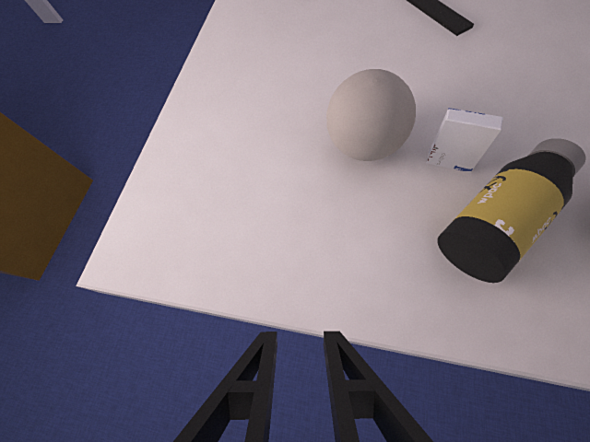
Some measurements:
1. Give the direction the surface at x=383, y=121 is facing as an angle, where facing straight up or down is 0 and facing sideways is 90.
About 50°
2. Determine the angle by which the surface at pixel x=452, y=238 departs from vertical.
About 0°
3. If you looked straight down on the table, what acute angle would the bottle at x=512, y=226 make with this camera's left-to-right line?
About 43°
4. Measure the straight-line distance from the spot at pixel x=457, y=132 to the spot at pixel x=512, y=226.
About 2.9 inches
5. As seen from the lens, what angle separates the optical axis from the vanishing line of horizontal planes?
About 64°
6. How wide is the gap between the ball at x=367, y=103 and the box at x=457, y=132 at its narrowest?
About 0.7 inches
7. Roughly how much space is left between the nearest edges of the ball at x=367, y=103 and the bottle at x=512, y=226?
About 2.4 inches
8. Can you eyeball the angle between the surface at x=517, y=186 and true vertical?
About 69°
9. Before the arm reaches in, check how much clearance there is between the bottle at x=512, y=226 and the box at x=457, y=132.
About 0.6 inches
